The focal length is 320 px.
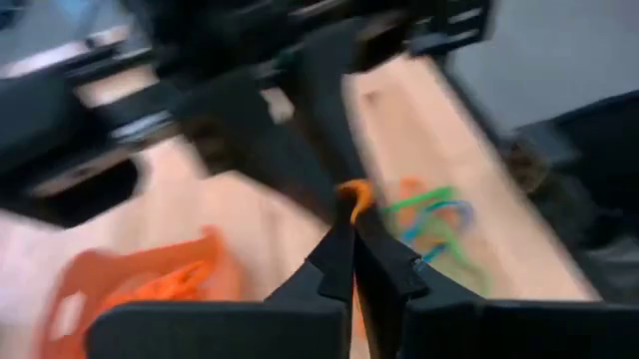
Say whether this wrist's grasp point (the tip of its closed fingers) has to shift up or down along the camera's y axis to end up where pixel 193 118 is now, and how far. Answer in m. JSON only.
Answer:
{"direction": "up", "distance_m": 0.039}

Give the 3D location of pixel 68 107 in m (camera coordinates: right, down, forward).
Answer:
(-0.070, -0.021, 0.088)

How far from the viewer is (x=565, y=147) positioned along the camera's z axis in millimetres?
242

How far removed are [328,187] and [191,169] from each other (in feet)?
1.057

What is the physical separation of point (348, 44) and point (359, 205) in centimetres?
5.9

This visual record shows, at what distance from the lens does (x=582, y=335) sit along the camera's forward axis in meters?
0.035

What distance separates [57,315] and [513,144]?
40.2cm

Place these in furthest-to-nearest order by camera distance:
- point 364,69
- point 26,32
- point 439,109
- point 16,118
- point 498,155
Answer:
point 26,32 > point 439,109 > point 498,155 > point 364,69 > point 16,118

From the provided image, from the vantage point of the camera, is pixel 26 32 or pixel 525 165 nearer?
pixel 525 165

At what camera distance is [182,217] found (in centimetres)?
35.3

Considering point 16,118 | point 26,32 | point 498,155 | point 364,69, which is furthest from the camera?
point 26,32

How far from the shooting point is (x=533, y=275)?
0.246 metres

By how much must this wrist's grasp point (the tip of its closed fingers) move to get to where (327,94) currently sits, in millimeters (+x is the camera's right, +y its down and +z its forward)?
(-8, -51, 6)

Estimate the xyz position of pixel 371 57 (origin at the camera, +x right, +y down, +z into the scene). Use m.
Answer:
(0.027, -0.067, 0.173)

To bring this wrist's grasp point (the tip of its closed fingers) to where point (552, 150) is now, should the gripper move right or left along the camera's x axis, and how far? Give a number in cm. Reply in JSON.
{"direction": "right", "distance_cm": 16.4}

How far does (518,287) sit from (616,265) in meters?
0.071

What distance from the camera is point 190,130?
0.338ft

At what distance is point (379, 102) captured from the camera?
1.251 ft

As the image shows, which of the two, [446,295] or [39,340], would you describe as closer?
[446,295]

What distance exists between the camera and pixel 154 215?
364mm

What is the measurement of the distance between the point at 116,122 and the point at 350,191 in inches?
3.35

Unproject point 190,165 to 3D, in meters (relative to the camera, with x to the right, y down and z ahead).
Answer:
(-0.162, -0.022, 0.395)

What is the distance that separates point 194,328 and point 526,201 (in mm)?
309

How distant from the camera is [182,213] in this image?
357mm

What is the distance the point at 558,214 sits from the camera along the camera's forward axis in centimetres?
26.4

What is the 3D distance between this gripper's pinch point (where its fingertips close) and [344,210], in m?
0.010

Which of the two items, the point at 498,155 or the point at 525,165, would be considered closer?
the point at 525,165
